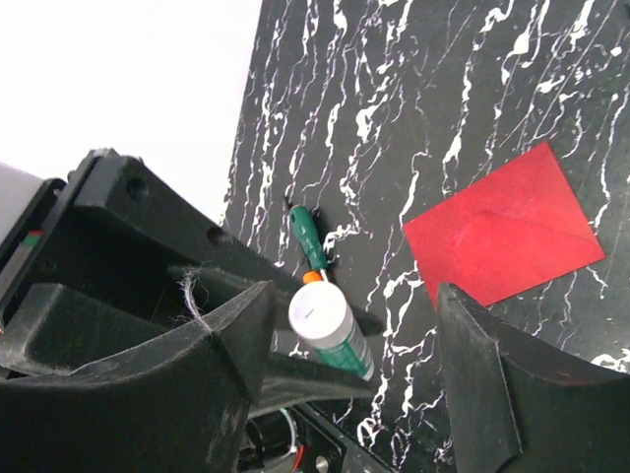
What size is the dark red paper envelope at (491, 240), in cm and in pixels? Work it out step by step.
Real size ≈ 16.1 cm
Edge pixels: (422, 275), (576, 199)
Apparent size = √((576 − 422)² + (275 − 199)²) = 172 px
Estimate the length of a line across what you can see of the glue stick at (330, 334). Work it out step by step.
Real size ≈ 1.7 cm
Edge pixels: (310, 345), (355, 322)
Apparent size = √((355 − 310)² + (345 − 322)²) = 51 px
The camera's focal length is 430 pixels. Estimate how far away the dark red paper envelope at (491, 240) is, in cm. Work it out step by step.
Depth = focal length × real size ÷ apparent size = 430 × 16.1 ÷ 172 = 40.3 cm
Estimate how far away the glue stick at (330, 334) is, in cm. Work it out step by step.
Depth = focal length × real size ÷ apparent size = 430 × 1.7 ÷ 51 = 14.3 cm
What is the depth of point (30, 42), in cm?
48.8
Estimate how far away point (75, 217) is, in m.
0.131
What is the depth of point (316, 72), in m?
0.549
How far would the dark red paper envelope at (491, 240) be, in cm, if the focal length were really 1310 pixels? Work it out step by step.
Depth = focal length × real size ÷ apparent size = 1310 × 16.1 ÷ 172 = 122.6 cm
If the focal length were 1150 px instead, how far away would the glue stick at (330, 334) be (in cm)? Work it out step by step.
Depth = focal length × real size ÷ apparent size = 1150 × 1.7 ÷ 51 = 38.3 cm
